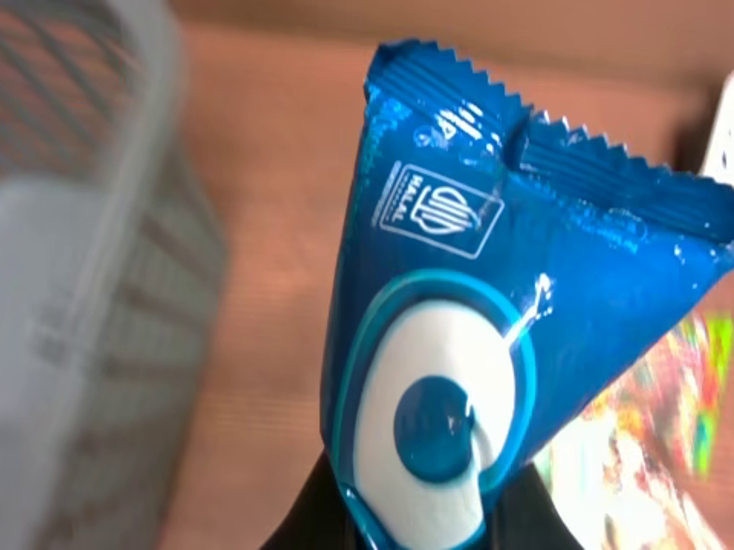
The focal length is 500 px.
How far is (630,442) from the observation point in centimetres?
41.5

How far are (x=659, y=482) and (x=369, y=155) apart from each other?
0.473 meters

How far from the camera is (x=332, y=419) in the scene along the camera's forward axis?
0.206ft

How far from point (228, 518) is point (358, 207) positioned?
1.454 feet

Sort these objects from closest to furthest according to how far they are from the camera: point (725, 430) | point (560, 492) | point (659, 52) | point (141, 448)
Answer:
point (141, 448) < point (560, 492) < point (725, 430) < point (659, 52)

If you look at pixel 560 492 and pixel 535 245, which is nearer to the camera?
pixel 535 245

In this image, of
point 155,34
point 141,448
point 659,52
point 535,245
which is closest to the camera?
point 535,245

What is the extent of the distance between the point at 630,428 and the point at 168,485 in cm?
40.5

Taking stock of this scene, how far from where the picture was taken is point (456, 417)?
0.053 metres

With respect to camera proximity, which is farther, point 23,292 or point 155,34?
point 23,292

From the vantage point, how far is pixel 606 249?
5.8 cm

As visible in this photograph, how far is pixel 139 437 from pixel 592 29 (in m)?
0.540

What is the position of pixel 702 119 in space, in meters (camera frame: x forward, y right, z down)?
(0.517, 0.375, -0.174)

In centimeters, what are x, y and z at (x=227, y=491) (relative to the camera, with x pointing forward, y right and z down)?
(44.1, -12.0, 18.7)

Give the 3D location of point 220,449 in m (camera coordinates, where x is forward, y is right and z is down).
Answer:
(0.449, -0.127, 0.154)

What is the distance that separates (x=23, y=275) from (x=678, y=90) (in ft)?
2.238

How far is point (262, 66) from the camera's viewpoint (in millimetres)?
538

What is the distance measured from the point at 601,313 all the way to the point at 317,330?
422 millimetres

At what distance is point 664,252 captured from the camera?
59mm

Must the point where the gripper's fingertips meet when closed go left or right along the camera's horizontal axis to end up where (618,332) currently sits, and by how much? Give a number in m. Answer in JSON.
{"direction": "right", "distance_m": 0.023}

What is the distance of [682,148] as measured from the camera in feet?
1.668

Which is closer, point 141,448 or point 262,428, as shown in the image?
point 141,448

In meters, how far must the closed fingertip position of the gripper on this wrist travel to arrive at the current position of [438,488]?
0.043

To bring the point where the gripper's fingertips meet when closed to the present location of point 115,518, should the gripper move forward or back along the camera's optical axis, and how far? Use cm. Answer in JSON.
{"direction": "forward", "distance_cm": 24.2}

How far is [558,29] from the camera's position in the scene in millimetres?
489

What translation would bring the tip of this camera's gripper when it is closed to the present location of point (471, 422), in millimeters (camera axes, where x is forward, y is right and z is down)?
(-41, 3, -18)

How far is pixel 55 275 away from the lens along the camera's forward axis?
459mm
